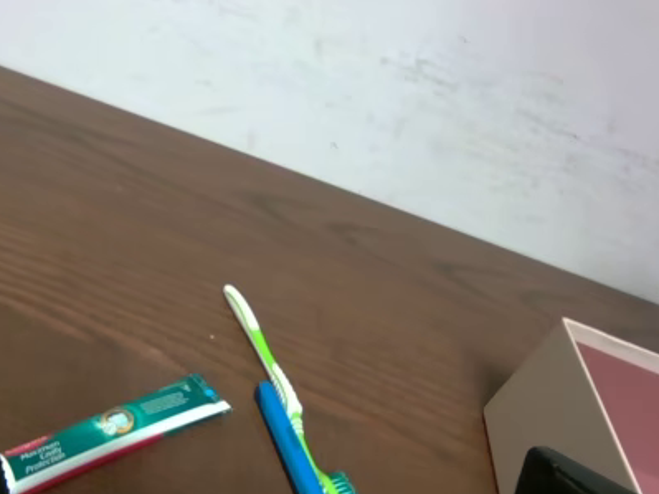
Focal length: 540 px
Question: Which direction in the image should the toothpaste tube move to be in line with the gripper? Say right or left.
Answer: right

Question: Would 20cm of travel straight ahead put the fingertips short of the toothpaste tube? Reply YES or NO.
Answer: NO

